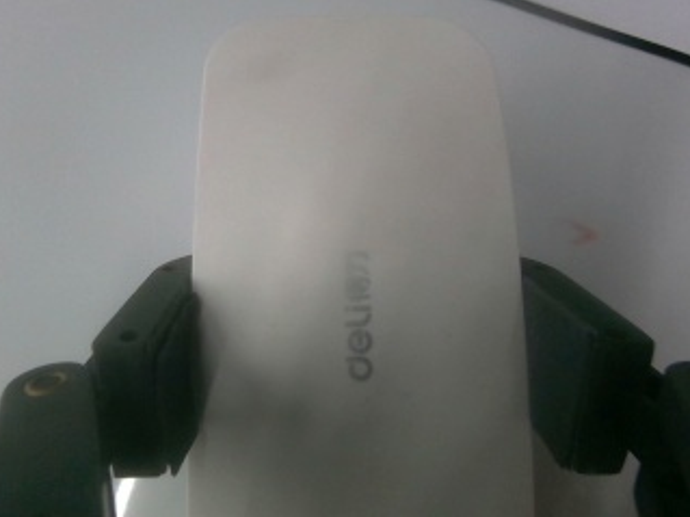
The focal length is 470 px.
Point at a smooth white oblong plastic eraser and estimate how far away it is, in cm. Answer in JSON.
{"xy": [357, 284], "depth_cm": 8.1}
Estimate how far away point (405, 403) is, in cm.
7.8
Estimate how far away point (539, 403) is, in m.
0.078
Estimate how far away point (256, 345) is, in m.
0.080
